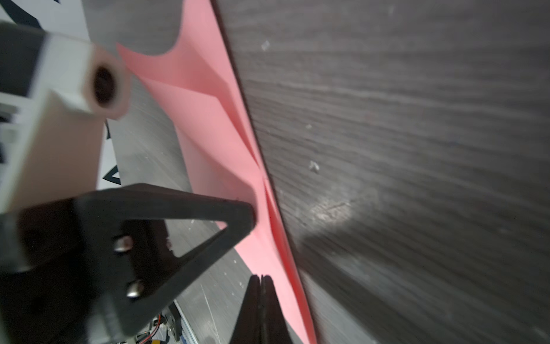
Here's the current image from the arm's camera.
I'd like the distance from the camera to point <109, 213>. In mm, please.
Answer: 83 mm.
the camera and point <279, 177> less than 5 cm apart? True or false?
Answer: False.
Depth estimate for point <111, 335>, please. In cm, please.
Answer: 8.6 cm.
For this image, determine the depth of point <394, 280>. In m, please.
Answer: 0.071 m.
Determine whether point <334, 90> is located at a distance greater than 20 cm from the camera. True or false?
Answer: False.
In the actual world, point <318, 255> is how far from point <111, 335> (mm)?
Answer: 100 mm.
